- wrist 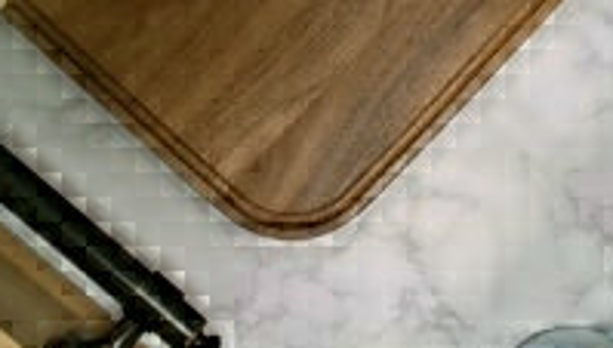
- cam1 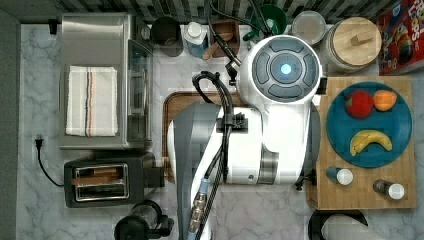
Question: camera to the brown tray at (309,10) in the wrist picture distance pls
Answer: Close to 21.0 inches.

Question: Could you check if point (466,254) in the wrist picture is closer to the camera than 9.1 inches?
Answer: No

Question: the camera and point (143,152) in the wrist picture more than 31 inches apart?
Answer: No

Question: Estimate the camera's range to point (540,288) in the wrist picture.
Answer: It's roughly 21.8 inches from the lens.

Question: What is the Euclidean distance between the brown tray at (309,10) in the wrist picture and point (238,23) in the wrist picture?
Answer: roughly 1.6 inches

